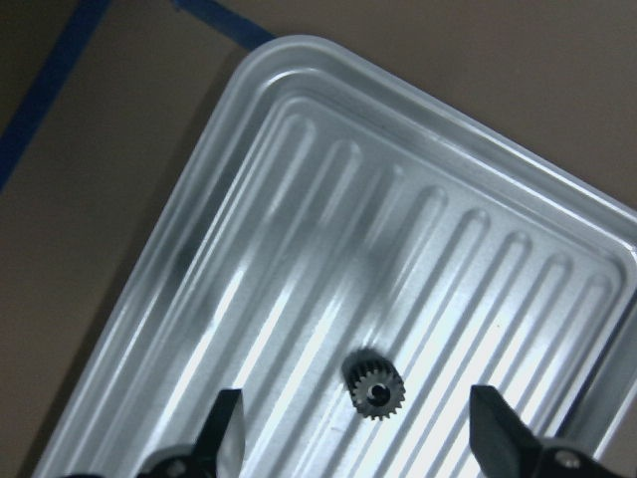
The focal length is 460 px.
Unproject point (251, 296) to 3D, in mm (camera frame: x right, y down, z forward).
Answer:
(-28, 23, 178)

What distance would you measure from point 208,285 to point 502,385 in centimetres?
12.6

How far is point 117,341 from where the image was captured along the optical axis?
175 mm

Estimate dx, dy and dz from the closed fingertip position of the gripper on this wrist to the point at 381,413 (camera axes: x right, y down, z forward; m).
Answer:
(0.012, 0.009, 0.020)

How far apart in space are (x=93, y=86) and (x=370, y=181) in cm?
10.8

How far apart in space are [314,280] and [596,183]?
120 mm

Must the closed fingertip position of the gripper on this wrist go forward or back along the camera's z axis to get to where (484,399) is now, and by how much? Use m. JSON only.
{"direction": "back", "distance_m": 0.022}

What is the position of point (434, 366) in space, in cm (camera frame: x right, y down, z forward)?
(4.4, 5.3, 18.6)

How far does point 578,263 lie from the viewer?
0.609 ft

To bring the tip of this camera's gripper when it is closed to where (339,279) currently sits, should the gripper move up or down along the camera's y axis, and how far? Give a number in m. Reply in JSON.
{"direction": "up", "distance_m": 0.043}

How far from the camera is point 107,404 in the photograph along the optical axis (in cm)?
17.7

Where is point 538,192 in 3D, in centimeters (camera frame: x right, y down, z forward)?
(8.5, -1.7, 18.2)

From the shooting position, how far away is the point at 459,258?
0.182 metres

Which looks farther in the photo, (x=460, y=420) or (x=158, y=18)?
(x=460, y=420)

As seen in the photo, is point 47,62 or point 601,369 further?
point 601,369

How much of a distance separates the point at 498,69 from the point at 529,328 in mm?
104

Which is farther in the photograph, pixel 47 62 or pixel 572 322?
pixel 572 322

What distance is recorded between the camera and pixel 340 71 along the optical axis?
0.168m

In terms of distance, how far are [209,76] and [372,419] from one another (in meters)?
0.147

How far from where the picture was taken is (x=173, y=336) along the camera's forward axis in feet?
0.582

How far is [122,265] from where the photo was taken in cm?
17.4

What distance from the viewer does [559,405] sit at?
0.192 metres

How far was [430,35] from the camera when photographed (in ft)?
0.576

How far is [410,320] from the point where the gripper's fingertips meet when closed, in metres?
0.043

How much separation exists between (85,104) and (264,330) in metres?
0.107
